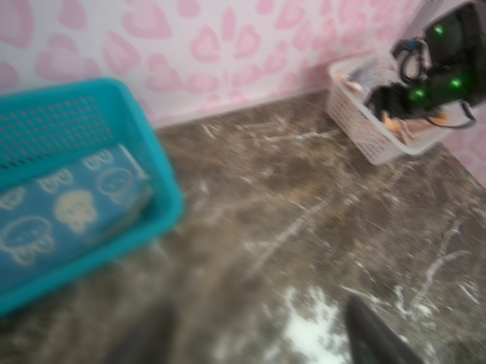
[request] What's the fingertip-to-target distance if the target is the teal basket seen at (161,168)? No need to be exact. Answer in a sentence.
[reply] The separation between the fingertips and the teal basket seen at (161,168) measures 0.24 meters.
